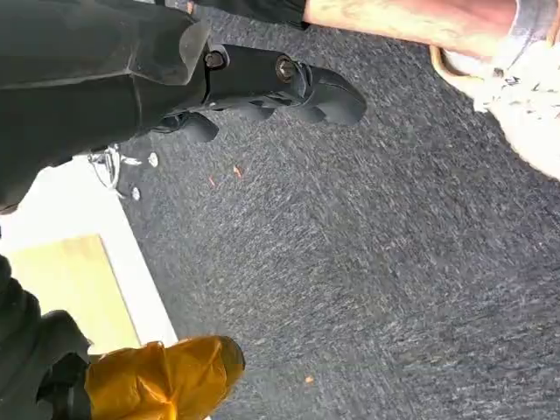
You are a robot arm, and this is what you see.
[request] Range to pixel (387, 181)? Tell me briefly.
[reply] 54.0 centimetres or so.
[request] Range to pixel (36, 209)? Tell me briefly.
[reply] 103.2 centimetres or so.
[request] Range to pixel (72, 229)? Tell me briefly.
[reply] 106.6 centimetres or so.
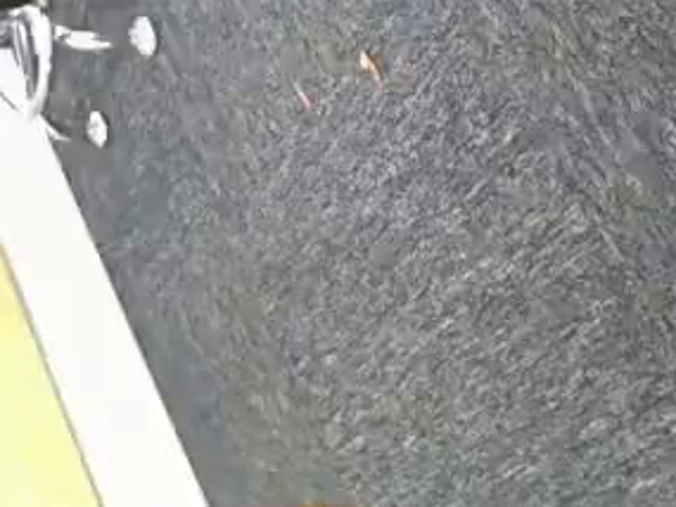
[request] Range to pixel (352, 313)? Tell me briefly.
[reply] 85.2 centimetres or so.
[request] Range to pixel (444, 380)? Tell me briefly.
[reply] 77.4 centimetres or so.
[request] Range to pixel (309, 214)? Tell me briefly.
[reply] 87.3 centimetres or so.
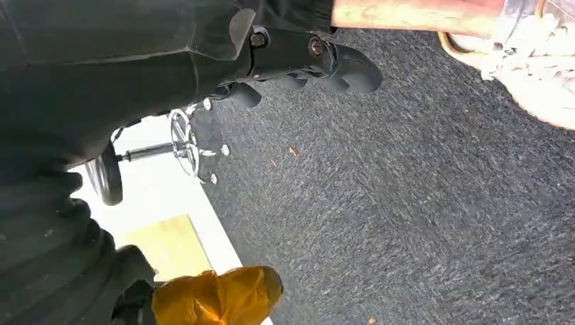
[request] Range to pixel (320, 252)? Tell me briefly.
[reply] 76.4 centimetres or so.
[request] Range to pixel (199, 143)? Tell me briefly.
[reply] 114.0 centimetres or so.
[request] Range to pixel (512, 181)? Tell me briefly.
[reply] 41.4 centimetres or so.
